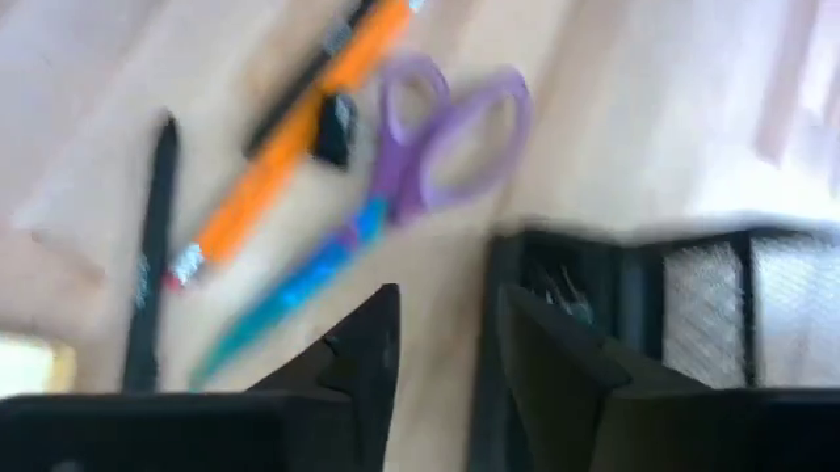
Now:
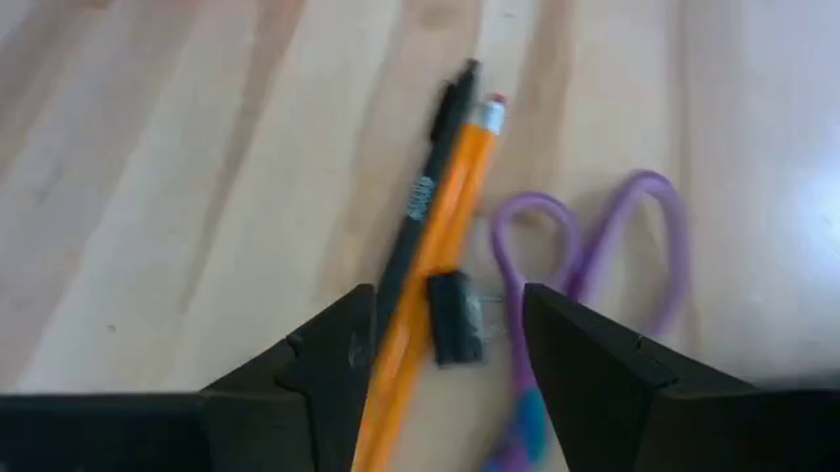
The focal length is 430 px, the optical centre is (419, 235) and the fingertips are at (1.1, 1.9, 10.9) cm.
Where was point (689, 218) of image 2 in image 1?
[536, 118]
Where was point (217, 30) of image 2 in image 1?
out of view
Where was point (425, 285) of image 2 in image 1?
[321, 105]
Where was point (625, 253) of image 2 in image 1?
[480, 129]
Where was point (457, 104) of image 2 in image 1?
out of view
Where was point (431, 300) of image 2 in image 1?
[321, 122]
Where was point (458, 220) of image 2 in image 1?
[361, 65]
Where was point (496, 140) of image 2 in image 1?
[413, 17]
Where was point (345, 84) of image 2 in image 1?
out of view
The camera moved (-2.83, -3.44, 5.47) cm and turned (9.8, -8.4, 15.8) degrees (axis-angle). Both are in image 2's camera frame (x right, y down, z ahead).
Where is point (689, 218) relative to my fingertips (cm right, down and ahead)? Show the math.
Match in image 1: (536, 118)
Lens distortion: small
With the camera's turn undone = (536, 118) rotated by (-9.8, 8.4, -15.8) degrees = (573, 154)
Parallax in x = 573 - 689 = -116 px
Pixels from centre = 573 - 419 = 154 px
Depth = (focal length * move right - pixels from centre * move ahead) / parallax = (430 * (-2.83) - 154 * 5.47) / (-116) = (-1216.9 - 842.38) / (-116) = -2059.28 / (-116) = 17.8 cm
Right of the camera = (x - centre x) * depth / focal length = (689 - 419) * 17.8 / 430 = 11.2 cm
Down from the camera = (y - centre y) * depth / focal length = (218 - 235) * 17.8 / 430 = -0.7 cm
Offset = (right, down, depth) - fingertips = (11.2, -0.7, 17.8) - (1.1, 1.9, 10.9) = (10.1, -2.6, 6.9) cm
Would the fingertips close on that exact spot? no
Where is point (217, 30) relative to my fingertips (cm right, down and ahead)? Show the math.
Match in image 1: out of view, so can't triangulate
Depth ≈ 19.2 cm
Right of the camera = (x - centre x) * depth / focal length = (217 - 419) * 19.2 / 430 = -9.0 cm
Down from the camera = (y - centre y) * depth / focal length = (30 - 235) * 19.2 / 430 = -9.2 cm
Offset = (right, down, depth) - fingertips = (-9.0, -9.2, 19.2) - (1.1, 1.9, 10.9) = (-10.1, -11.1, 8.3) cm
Would the fingertips close on that exact spot? no
